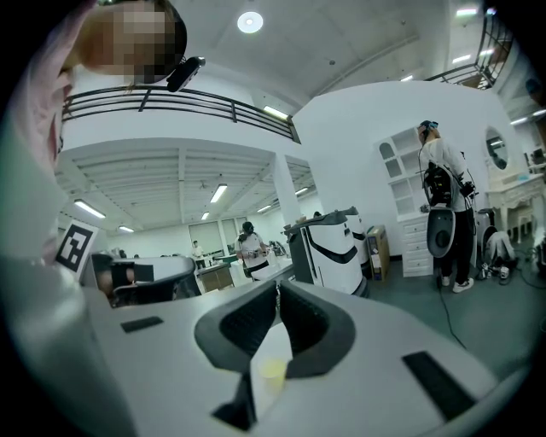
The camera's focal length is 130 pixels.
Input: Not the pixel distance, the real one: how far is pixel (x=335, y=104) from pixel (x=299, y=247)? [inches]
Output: Roughly 110 in
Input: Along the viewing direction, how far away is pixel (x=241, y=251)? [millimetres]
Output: Roughly 2054 mm
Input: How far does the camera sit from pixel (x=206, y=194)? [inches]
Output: Roughly 137 in
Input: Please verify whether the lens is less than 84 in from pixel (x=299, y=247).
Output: Yes
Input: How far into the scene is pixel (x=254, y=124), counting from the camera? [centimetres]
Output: Roughly 215 cm
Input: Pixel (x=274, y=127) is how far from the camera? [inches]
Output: Roughly 100 in
